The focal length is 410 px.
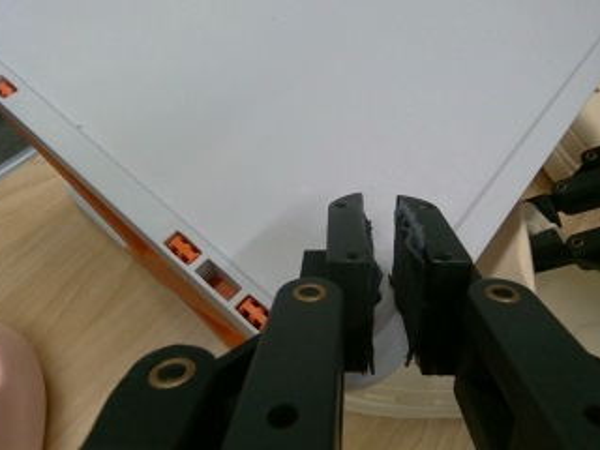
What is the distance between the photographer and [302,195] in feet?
0.37

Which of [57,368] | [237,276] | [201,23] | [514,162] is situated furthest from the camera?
[57,368]

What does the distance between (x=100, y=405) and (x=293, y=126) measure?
219mm

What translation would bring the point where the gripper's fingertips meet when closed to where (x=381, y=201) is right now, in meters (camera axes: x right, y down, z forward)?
(0.002, -0.009, 0.002)

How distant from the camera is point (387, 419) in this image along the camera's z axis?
243 mm

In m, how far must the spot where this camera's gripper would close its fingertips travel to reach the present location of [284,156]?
0.03

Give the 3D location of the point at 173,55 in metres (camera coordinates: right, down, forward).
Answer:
(-0.042, -0.056, 0.139)

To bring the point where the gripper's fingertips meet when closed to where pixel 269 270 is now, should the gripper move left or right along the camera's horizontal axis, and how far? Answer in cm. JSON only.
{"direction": "left", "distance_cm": 2.8}

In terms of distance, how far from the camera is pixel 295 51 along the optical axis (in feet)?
0.48

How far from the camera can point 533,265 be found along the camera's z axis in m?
0.20

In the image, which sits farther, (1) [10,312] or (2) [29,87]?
(1) [10,312]

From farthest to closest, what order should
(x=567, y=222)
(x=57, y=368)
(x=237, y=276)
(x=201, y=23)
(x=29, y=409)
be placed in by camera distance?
(x=567, y=222) → (x=57, y=368) → (x=29, y=409) → (x=201, y=23) → (x=237, y=276)

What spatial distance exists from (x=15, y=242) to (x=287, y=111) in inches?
10.34

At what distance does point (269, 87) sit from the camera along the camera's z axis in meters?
0.13

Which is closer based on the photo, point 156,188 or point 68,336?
point 156,188

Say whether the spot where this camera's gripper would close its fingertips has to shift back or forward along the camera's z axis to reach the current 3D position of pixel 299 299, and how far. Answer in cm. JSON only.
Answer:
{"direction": "back", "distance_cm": 4.0}

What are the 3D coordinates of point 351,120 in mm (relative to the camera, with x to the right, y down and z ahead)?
(17, -33, 129)

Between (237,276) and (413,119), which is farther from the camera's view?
(413,119)

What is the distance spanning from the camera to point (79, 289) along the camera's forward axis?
285 millimetres

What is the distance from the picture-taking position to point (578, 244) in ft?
0.59

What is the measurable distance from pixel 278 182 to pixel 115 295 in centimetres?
21.3

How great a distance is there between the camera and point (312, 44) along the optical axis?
14.8 cm

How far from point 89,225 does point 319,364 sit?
294 mm

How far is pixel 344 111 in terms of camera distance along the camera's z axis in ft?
0.43

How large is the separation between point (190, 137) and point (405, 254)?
2.78 inches

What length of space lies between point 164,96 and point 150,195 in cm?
4.0

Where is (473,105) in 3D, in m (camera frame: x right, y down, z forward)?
(0.060, -0.041, 0.135)
